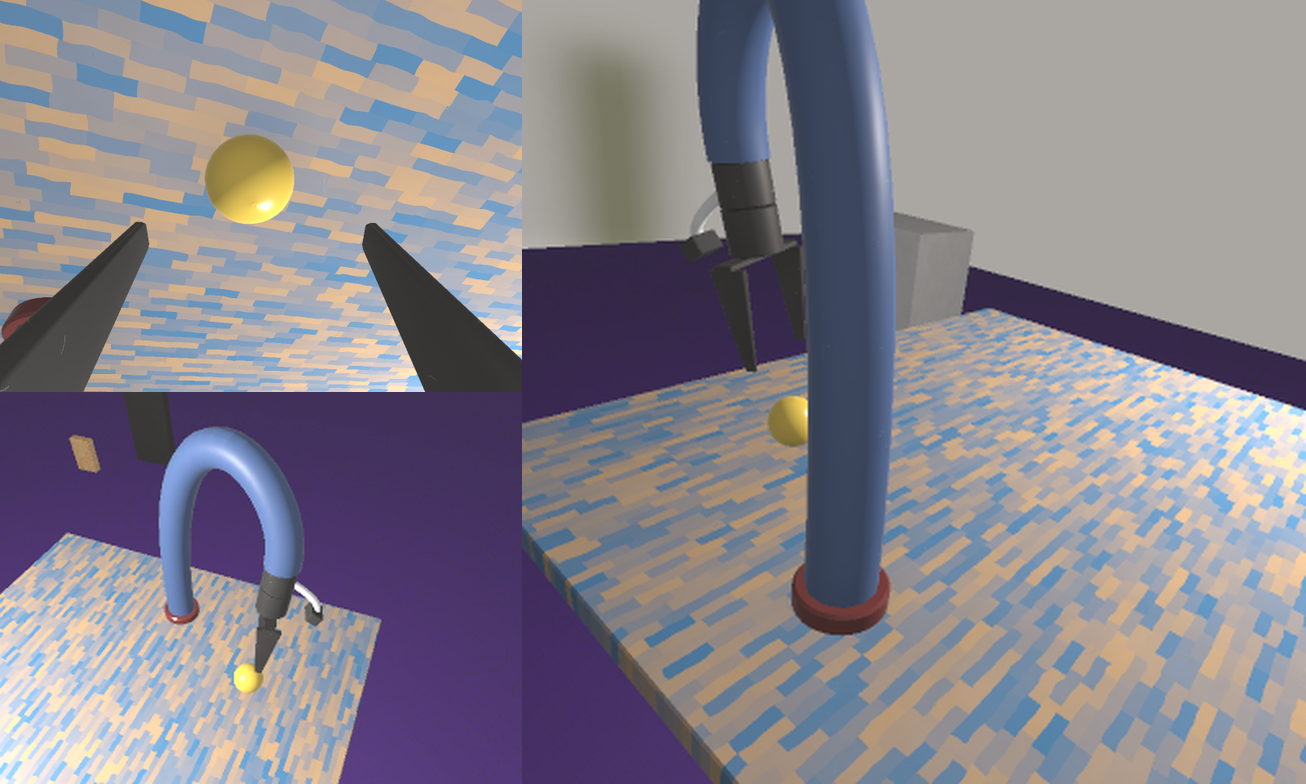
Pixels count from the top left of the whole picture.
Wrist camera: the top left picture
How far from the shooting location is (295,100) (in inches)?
9.31

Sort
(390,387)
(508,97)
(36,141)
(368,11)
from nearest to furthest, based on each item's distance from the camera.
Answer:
(368,11) < (36,141) < (508,97) < (390,387)

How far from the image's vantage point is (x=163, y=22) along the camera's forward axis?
197 millimetres

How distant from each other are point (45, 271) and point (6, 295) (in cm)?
5.7

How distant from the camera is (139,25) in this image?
0.196m

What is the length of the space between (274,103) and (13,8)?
0.170 metres

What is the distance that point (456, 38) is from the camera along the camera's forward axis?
225mm

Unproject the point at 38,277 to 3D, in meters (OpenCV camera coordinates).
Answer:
(-0.221, 0.081, 0.305)

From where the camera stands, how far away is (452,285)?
1.310 feet

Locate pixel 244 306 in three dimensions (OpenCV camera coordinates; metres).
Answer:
(-0.020, 0.133, 0.371)

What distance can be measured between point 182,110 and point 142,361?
1.148 ft

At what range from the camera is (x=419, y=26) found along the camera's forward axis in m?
0.217

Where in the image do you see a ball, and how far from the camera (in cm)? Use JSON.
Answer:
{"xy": [248, 179], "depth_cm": 19.9}

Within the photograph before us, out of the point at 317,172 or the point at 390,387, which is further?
the point at 390,387

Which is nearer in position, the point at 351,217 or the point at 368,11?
the point at 368,11

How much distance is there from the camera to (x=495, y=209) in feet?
1.083

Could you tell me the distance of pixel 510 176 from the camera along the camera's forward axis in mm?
307

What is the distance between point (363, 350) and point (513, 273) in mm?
228
